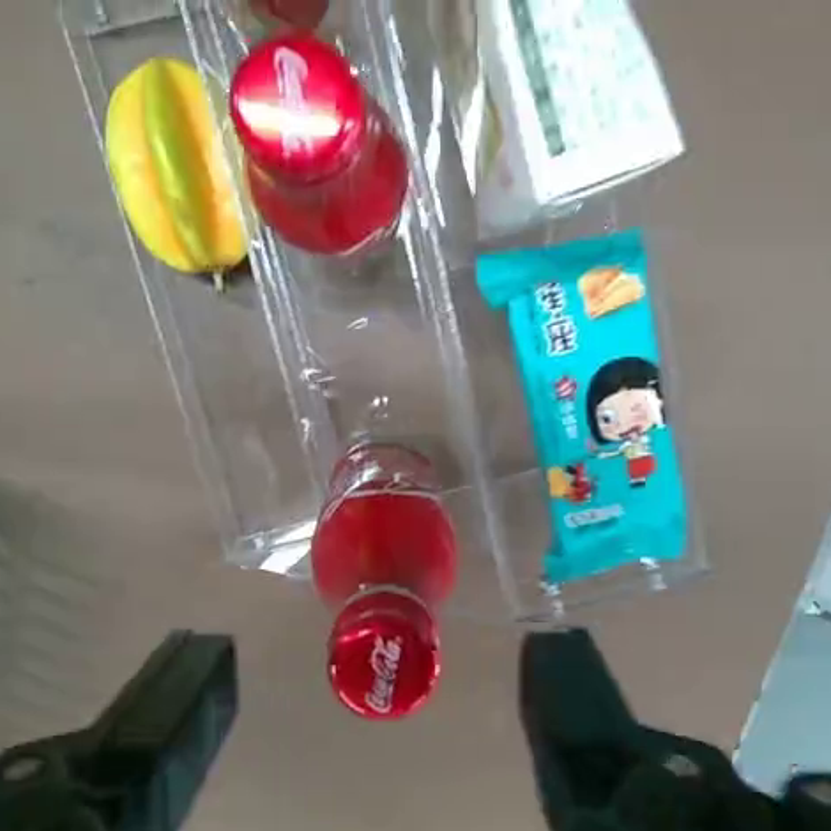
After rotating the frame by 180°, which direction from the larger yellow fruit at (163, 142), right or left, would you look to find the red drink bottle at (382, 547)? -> left
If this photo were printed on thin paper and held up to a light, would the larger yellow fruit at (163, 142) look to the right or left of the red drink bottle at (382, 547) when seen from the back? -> right
